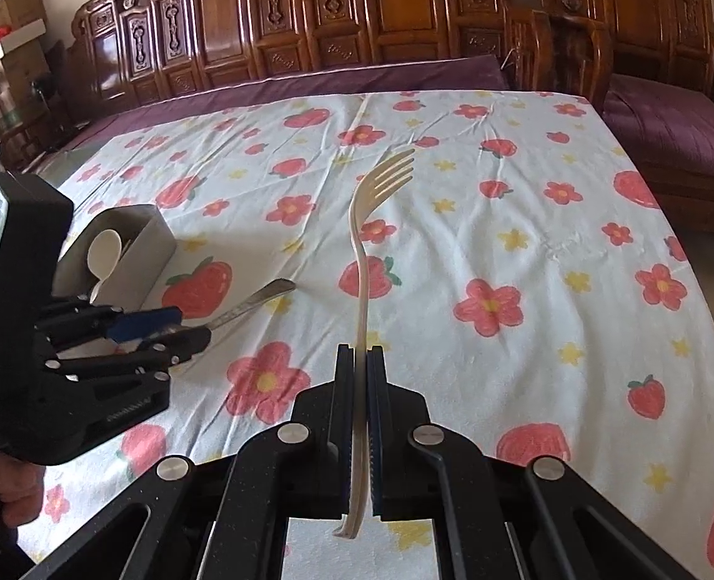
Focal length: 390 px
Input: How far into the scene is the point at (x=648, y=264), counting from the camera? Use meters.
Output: 0.285 meters.
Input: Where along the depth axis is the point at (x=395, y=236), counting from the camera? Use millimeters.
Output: 363 millimeters.
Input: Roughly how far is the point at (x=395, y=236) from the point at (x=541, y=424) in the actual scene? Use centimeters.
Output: 21.6 centimeters.
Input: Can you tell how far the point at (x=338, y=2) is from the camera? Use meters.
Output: 1.028 meters.
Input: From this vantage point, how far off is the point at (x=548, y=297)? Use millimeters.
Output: 286 millimeters.
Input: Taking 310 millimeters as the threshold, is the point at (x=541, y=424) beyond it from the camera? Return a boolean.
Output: False
